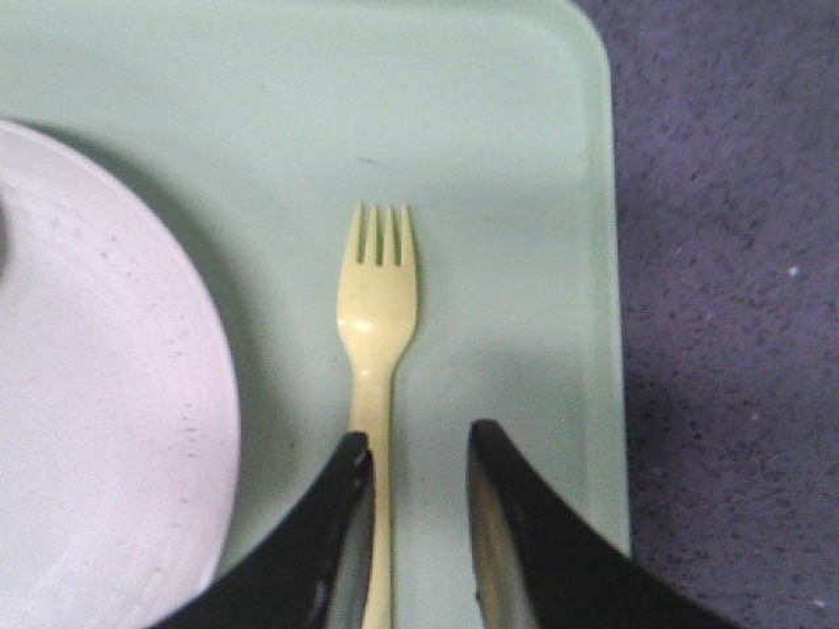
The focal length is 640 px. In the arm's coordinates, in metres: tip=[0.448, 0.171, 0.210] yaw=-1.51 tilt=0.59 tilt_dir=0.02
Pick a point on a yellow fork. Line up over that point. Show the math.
Yellow fork: at (376, 288)
Spot straight below the gripper: (423, 464)
Error right in the image ≈ -0.015 m
Error up in the image ≈ 0.056 m
Image right, in the arm's axes = (cos(yaw), sin(yaw)) = (cos(-1.51), sin(-1.51)) = (0.061, -0.998)
Image up, in the arm's axes = (-sin(yaw), cos(yaw)) = (0.998, 0.061)
Move = error right × image right + error up × image up = -0.015 × (0.061, -0.998) + 0.056 × (0.998, 0.061) = (0.055, 0.018) m
Target = tip + move = (0.448, 0.171) + (0.055, 0.018) = (0.503, 0.189) m
Distance to move = √(0.055² + 0.018²) = 0.058 m
Lined up before the move (within 0.02 m)? 0.058 ≥ 0.02, so no
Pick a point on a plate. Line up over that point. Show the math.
Plate: at (121, 422)
Spot straight below the gripper: (423, 464)
Error right in the image ≈ -0.094 m
Error up in the image ≈ 0.015 m
Image right, in the arm's axes = (cos(yaw), sin(yaw)) = (cos(-1.51), sin(-1.51)) = (0.061, -0.998)
Image up, in the arm's axes = (-sin(yaw), cos(yaw)) = (0.998, 0.061)
Move = error right × image right + error up × image up = -0.094 × (0.061, -0.998) + 0.015 × (0.998, 0.061) = (0.009, 0.095) m
Target = tip + move = (0.448, 0.171) + (0.009, 0.095) = (0.457, 0.266) m
Distance to move = √(0.009² + 0.095²) = 0.095 m
Lined up before the move (within 0.02 m)? 0.095 ≥ 0.02, so no
